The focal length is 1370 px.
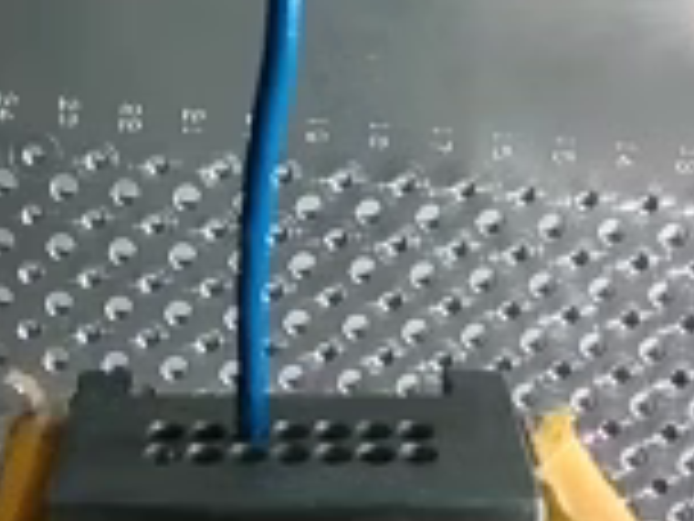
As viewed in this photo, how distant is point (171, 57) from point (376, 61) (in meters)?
0.065

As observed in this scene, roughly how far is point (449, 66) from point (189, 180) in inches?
3.57

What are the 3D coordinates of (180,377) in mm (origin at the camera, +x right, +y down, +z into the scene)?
(-57, 40, 464)

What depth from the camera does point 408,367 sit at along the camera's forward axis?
468 mm

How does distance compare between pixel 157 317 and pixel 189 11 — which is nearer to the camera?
pixel 189 11

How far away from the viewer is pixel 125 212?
1.460ft

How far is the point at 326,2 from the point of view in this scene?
429mm

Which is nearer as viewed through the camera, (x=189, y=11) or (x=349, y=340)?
(x=189, y=11)

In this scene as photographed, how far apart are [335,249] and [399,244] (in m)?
0.022

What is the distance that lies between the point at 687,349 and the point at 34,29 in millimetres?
240

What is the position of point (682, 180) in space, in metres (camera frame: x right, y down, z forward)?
(0.108, -0.026, 0.453)

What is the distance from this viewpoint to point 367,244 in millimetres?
453

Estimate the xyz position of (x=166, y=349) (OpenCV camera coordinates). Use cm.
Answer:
(-6.1, 3.0, 46.0)

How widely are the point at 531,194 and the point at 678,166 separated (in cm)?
4.7

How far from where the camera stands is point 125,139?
1.436ft

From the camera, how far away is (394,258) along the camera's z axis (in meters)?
0.455

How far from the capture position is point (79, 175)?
1.445ft

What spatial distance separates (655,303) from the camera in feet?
1.529

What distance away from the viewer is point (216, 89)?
0.435m

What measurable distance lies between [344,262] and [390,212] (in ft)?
0.074
